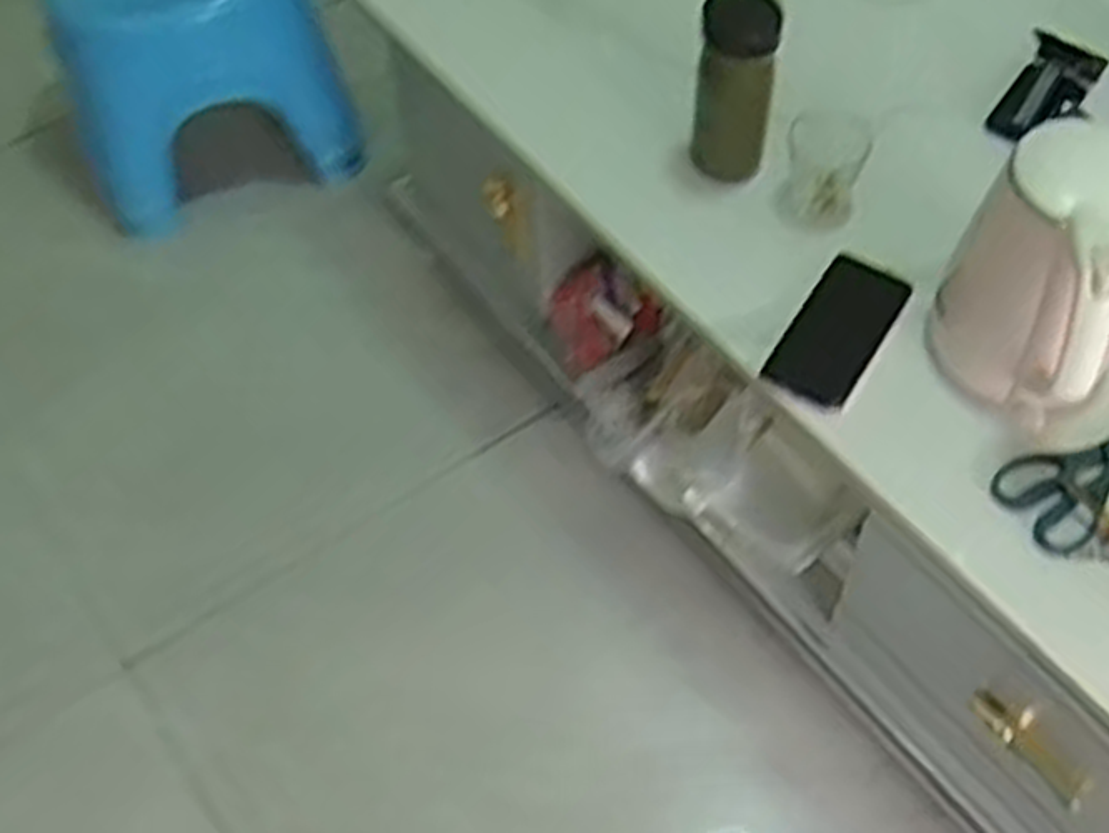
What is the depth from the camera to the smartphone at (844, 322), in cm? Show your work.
Edge pixels: (876, 268), (796, 397)
True size parallel to the image plane ≈ 12.6 cm
Size in pixels = √((876 - 796)² + (397 - 268)²) = 152 px
Focal length ≈ 1300 px
Depth = focal length · true size / size in pixels = 1300 · 12.6 / 152 = 107.8 cm
